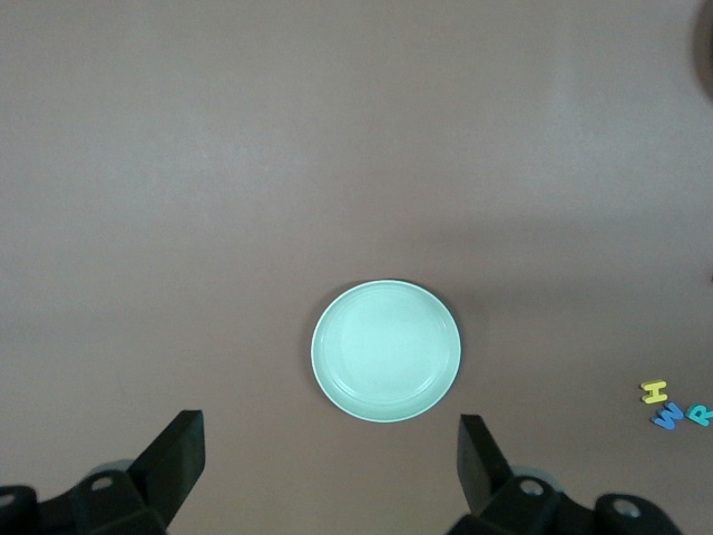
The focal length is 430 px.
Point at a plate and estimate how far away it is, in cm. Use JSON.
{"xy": [387, 339], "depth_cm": 59.2}
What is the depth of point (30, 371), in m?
0.587
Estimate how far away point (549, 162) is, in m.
0.563
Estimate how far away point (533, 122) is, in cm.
55.4
